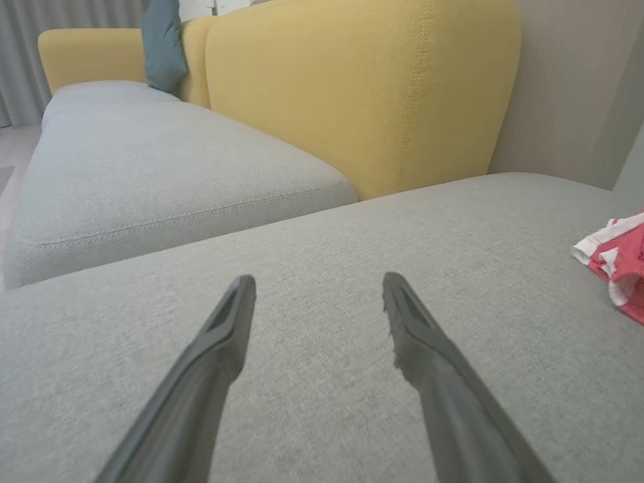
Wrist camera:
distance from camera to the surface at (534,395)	16.9 cm.
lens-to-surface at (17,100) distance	259.1 cm.
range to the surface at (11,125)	260.7 cm.
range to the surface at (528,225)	35.2 cm.
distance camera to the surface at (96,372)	17.3 cm.
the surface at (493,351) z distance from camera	19.3 cm.
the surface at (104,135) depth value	72.6 cm.
